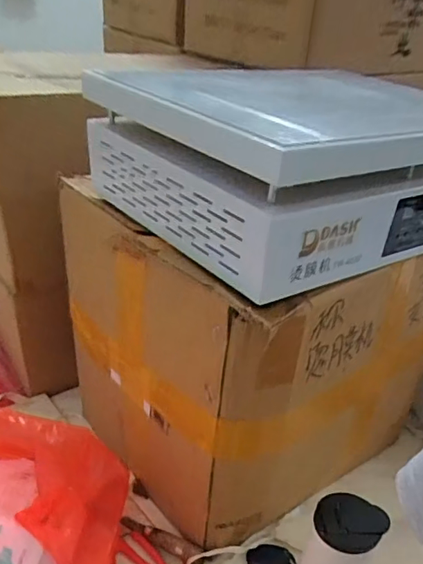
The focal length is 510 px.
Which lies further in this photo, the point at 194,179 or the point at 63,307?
the point at 63,307

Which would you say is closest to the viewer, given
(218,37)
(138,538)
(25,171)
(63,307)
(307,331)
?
(307,331)

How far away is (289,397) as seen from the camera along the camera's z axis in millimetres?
518

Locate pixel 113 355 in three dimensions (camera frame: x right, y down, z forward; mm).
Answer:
(-128, 99, 672)

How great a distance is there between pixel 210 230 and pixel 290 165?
0.106 meters

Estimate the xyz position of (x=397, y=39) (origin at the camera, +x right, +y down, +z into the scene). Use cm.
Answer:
(39.7, -49.7, 122.3)

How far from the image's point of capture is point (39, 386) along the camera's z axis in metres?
0.893

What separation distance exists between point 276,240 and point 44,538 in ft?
1.549

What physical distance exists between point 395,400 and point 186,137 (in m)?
0.493

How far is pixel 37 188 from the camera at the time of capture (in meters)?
0.738

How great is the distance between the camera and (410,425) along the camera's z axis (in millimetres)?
895

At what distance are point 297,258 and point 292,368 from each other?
11.2 centimetres

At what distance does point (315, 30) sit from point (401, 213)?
30.88 inches

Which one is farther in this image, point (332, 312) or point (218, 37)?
point (218, 37)

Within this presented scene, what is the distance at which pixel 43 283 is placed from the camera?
0.813m

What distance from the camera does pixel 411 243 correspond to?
574mm

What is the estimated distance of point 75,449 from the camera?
1.921 ft

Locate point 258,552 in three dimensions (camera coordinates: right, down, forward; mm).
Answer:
(64, 367, 638)

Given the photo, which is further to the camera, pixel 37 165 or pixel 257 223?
pixel 37 165

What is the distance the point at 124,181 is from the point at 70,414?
472mm

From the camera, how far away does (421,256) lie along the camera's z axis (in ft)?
2.005

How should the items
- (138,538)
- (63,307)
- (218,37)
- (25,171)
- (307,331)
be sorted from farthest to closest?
(218,37) > (63,307) > (25,171) > (138,538) > (307,331)

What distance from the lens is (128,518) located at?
68.3 centimetres
